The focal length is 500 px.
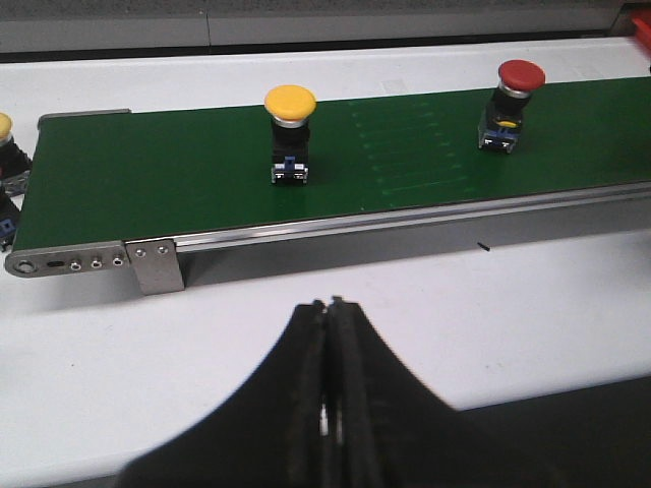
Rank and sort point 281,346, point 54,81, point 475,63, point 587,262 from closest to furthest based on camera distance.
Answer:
point 281,346 < point 587,262 < point 54,81 < point 475,63

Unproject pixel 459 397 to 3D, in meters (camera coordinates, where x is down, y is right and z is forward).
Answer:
(0.133, 0.100, 0.379)

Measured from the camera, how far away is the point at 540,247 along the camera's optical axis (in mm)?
478

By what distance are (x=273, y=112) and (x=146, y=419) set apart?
0.237m

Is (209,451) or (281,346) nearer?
(209,451)

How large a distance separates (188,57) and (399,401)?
0.638m

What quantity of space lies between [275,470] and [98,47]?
0.670 meters

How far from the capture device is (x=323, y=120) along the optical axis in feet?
1.538

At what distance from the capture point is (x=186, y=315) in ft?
1.332

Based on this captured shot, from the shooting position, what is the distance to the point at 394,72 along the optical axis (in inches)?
25.66

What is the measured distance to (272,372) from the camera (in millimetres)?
85

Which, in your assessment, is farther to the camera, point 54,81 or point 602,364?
point 54,81

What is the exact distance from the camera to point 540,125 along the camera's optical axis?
485 mm

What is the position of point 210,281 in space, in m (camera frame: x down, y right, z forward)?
(0.051, -0.100, 0.429)

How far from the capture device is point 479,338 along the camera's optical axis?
1.349ft

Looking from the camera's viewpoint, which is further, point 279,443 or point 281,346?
point 281,346

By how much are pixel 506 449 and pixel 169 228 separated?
13.53 inches

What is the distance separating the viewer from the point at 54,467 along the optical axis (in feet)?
1.079

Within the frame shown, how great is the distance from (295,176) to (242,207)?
50mm

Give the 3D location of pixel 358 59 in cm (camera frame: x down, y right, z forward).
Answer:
(-21.6, 4.3, 66.6)

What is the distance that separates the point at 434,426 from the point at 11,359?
1.311 ft

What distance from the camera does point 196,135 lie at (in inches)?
17.50

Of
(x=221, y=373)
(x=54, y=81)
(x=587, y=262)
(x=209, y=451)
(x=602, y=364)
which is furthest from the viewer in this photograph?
(x=54, y=81)
